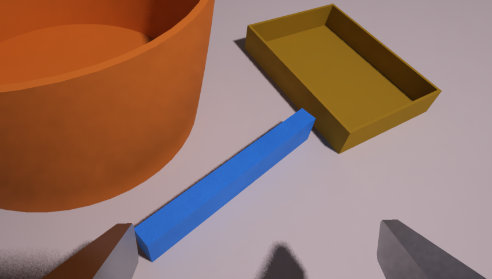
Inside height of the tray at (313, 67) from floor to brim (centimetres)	1.6
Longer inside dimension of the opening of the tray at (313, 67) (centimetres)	9.8
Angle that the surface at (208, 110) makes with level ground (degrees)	0
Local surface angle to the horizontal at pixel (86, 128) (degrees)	85
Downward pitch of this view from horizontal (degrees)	51
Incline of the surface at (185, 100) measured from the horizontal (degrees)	83
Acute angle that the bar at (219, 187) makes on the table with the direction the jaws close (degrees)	44
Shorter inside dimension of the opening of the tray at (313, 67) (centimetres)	7.1
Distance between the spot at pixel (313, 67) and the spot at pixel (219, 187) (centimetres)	12.2
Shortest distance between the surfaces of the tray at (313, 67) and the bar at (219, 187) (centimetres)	0.9
